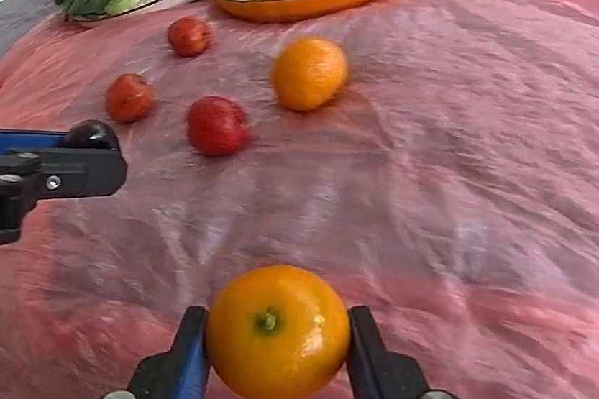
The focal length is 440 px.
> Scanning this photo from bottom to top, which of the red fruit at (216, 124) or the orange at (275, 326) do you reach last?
the red fruit
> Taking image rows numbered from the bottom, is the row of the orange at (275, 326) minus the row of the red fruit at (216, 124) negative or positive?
negative
